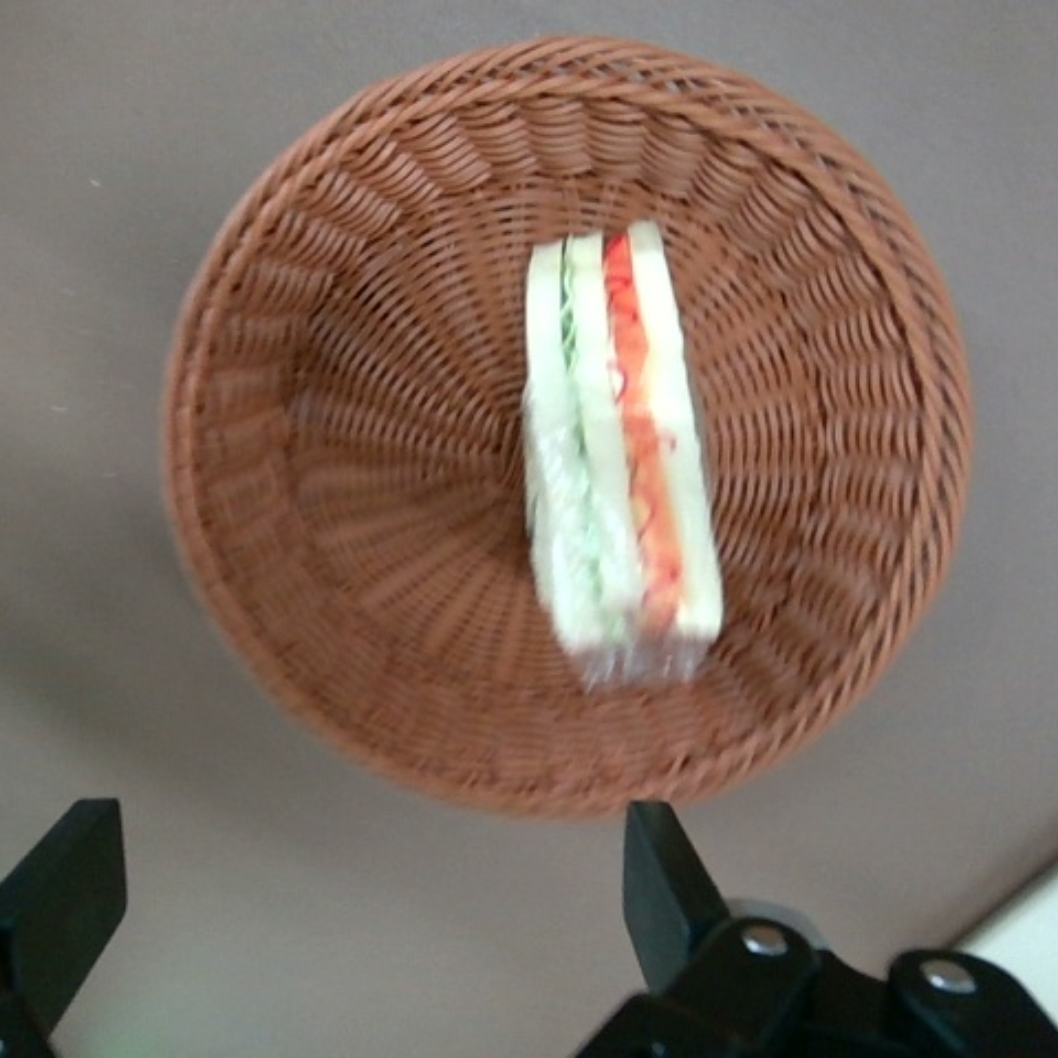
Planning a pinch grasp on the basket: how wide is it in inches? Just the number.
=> 11.3
